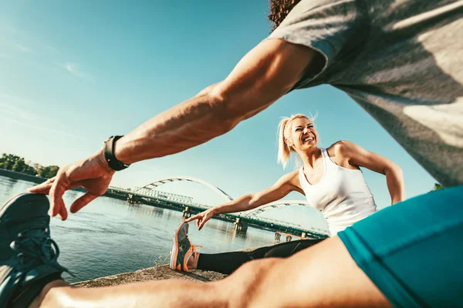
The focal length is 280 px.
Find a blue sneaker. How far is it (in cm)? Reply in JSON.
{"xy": [181, 249], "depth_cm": 147.5}
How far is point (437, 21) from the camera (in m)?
0.43
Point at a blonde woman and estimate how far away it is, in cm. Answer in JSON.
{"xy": [312, 181], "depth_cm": 114.0}
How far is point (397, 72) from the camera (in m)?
0.47
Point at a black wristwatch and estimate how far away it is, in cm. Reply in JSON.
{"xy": [111, 154], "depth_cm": 59.4}
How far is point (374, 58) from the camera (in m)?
0.48
